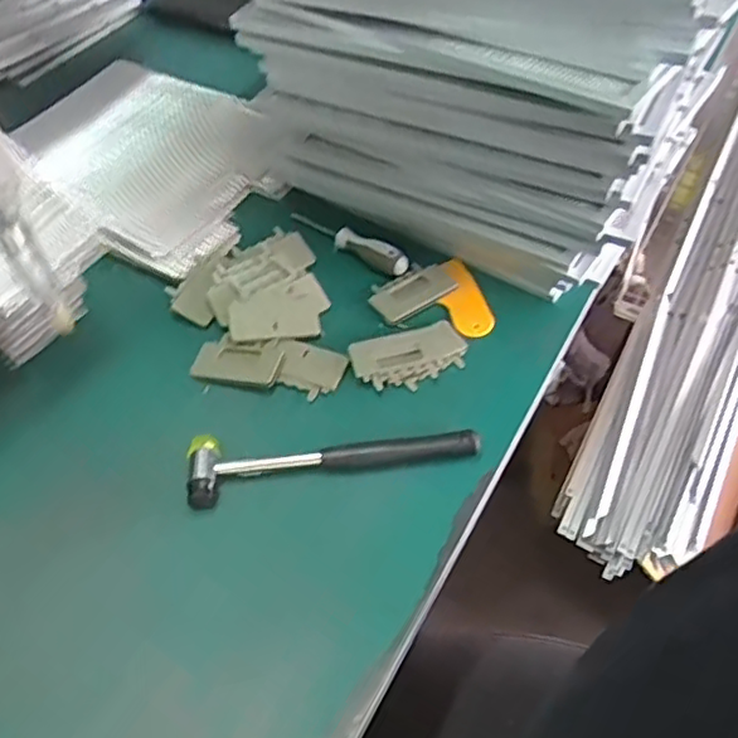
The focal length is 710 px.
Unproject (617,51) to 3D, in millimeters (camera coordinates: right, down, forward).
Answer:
(170, -218, 489)

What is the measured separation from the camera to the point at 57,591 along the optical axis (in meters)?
0.656

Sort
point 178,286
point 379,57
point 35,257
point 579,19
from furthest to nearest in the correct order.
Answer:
point 178,286 → point 379,57 → point 579,19 → point 35,257

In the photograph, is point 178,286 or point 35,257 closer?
point 35,257

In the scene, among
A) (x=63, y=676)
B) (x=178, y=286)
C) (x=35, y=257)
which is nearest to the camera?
(x=35, y=257)

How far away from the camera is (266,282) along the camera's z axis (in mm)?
713

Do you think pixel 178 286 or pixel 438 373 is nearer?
pixel 438 373

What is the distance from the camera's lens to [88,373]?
2.264 ft

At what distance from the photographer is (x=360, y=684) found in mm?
670

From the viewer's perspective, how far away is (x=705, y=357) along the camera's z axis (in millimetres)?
887

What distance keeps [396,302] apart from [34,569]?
0.422 meters

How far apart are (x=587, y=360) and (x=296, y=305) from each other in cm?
65.2

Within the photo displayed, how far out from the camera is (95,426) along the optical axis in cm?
67.4

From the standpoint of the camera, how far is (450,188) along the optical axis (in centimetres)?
64.6

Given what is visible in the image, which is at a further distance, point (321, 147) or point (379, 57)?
point (321, 147)

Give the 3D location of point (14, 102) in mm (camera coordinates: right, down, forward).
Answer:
(-507, -381, 1022)

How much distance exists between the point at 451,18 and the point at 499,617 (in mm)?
1052

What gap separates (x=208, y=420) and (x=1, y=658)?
0.903 feet

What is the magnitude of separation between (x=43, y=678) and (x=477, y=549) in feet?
2.684

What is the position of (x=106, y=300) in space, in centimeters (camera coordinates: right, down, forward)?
(-27.0, -7.1, 73.5)

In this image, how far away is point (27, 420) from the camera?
669mm

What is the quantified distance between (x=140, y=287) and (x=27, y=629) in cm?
34.1

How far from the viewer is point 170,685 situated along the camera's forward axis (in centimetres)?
66.6
